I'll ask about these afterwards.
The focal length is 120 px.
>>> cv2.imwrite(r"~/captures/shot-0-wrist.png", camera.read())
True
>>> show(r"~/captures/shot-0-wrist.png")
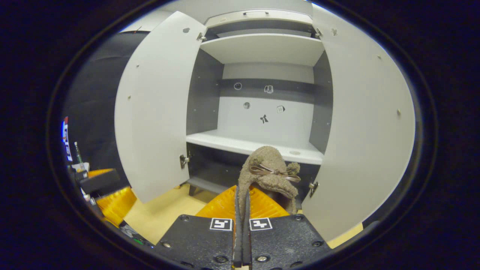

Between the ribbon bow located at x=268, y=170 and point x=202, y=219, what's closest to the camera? point x=202, y=219
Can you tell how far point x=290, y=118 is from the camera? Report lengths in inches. 20.9
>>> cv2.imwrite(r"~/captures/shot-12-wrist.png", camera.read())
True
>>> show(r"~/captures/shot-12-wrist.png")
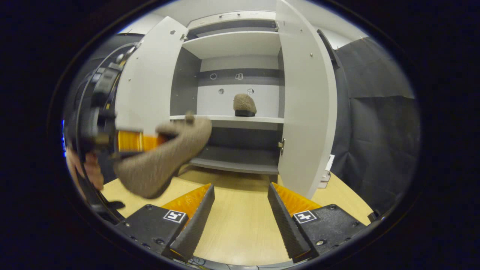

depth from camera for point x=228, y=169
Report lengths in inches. 16.3
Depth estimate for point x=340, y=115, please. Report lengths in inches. 29.0
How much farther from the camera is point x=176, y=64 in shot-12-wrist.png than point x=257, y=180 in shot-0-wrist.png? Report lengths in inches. 10.5
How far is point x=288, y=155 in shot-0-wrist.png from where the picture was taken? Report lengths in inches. 11.8
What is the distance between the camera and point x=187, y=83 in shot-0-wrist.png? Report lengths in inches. 14.2
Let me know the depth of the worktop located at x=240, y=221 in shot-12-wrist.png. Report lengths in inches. 11.2
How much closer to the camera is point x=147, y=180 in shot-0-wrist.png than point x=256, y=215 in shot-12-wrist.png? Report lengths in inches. 2.0
